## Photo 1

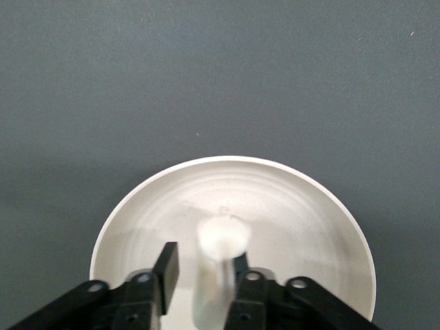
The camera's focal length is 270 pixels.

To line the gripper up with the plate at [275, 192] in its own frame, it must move 43 millimetres up.
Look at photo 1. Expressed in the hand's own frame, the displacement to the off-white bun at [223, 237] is 11 millimetres right, 20 millimetres up and 0 millimetres back.
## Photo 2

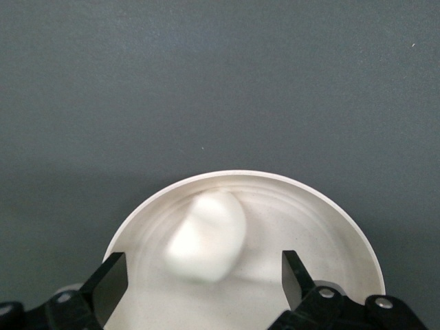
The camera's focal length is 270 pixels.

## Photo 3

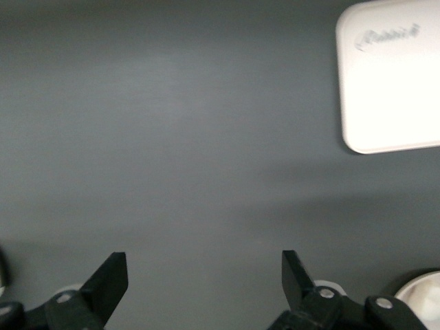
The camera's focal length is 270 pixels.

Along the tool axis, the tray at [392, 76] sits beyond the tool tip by 253 millimetres.
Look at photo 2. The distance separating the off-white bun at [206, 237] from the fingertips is 29 millimetres.
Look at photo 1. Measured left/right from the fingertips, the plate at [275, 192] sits 47 millimetres right.
